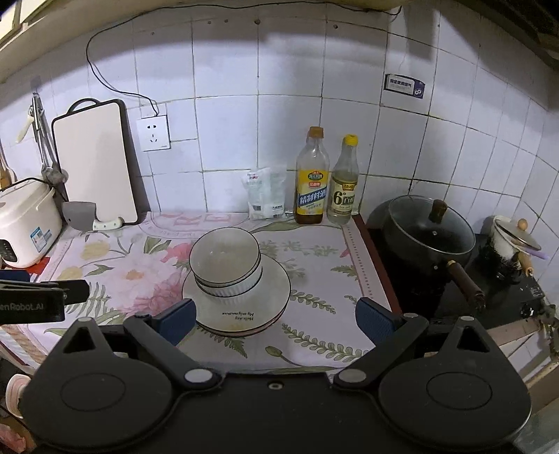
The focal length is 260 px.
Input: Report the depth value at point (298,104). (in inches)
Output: 21.9 inches.
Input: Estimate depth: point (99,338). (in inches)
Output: 2.6 inches.
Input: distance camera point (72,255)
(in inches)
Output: 23.0 inches.
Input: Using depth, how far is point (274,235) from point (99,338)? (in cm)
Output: 60.5 centimeters.
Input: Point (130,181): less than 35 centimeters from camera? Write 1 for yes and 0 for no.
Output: 0
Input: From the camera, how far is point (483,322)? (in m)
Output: 0.544 meters.
